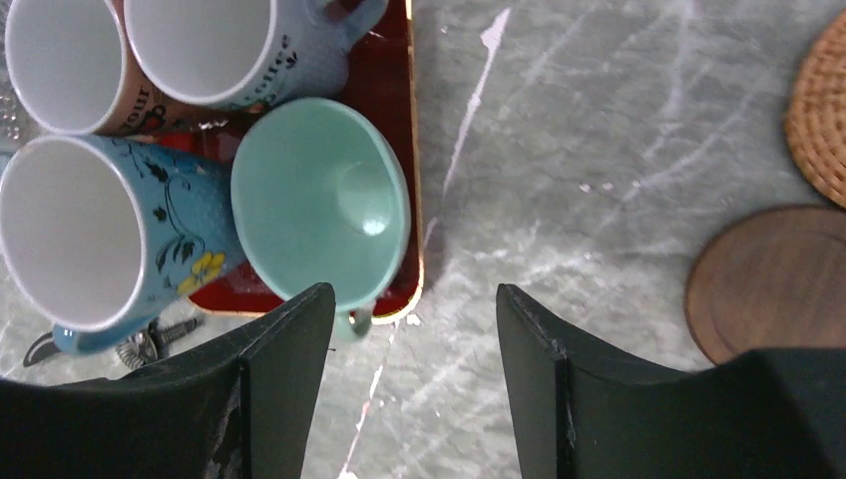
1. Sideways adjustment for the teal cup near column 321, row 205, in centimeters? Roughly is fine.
6 centimeters to the left, approximately.
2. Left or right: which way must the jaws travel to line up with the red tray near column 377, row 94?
Left, as far as I can tell.
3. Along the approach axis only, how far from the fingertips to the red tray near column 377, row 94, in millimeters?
133 millimeters more.
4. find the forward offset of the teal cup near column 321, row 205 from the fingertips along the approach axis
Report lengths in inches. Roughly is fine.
The teal cup near column 321, row 205: 3 inches.
